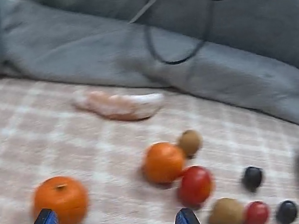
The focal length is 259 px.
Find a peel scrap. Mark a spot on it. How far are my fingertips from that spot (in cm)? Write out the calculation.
Where the fingertips would meet: at (116, 214), depth: about 13.1 cm
Peel scrap: at (117, 106), depth: about 27.1 cm
Ahead = object depth - fingertip depth = 27.1 - 13.1 = 14.0 cm
Right of the fingertips: about 0.1 cm
Down from the fingertips: about -7.8 cm
Distance = sqrt(ahead^2 + right^2 + down^2) = sqrt(14.0^2 + 0.1^2 + (-7.8)^2) = 16.0 cm
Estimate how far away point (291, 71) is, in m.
0.332
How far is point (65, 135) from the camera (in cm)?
24.9
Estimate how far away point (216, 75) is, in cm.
32.1
